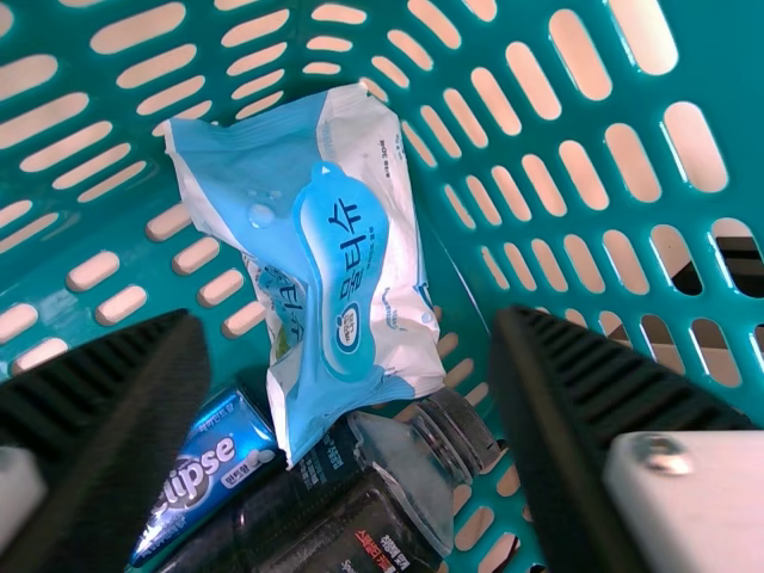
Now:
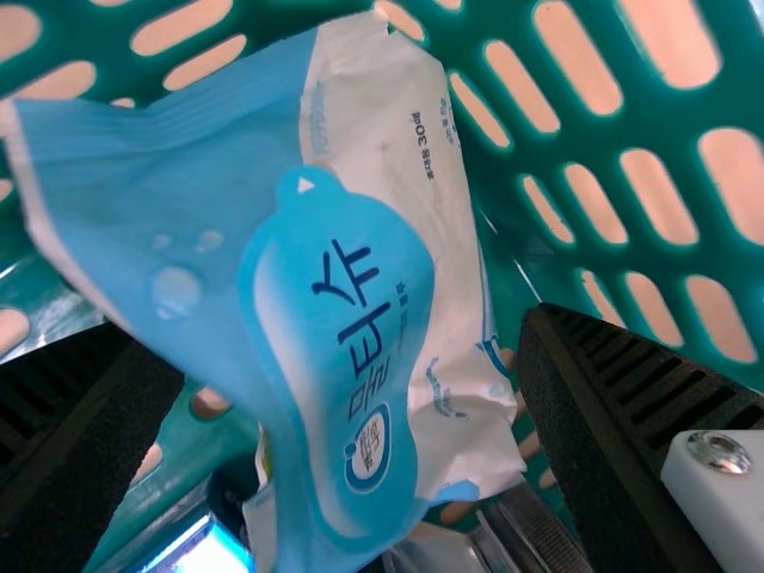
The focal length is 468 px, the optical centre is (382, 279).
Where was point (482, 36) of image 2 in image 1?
[419, 103]
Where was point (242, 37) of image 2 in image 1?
[281, 92]
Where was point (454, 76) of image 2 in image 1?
[404, 123]
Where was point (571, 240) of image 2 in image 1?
[473, 226]
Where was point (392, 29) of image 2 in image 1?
[369, 94]
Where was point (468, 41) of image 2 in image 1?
[412, 105]
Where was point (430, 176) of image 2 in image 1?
[387, 175]
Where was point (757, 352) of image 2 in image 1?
[567, 284]
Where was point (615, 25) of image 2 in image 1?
[480, 104]
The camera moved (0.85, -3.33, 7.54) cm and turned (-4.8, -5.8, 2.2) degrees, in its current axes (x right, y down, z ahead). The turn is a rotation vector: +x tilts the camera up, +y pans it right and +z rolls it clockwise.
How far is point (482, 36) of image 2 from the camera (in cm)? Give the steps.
Match in image 1: (419, 103)
Lens distortion: small
With the camera's turn undone = (419, 103) rotated by (4.8, 5.8, -2.2) degrees = (462, 52)
Parallax in x = 462 − 482 = -20 px
Pixels from centre = 462 − 382 = 80 px
Depth = (focal length × move right − pixels from centre × move ahead) ÷ parallax = (468 × 0.85 − 80 × 7.54) ÷ (-20) = (397.8 − 603.2) ÷ (-20) = -205.4 ÷ (-20) = 10.3 cm
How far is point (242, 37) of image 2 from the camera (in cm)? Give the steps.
Match in image 1: (281, 92)
Lens distortion: small
With the camera's turn undone = (281, 92) rotated by (4.8, 5.8, -2.2) degrees = (319, 52)
Parallax in x = 319 − 242 = 77 px
Pixels from centre = 319 − 382 = -63 px
Depth = (focal length × move right − pixels from centre × move ahead) ÷ parallax = (468 × 0.85 − (-63) × 7.54) ÷ 77 = (397.8 − (-475.02)) ÷ 77 = 872.82 ÷ 77 = 11.3 cm
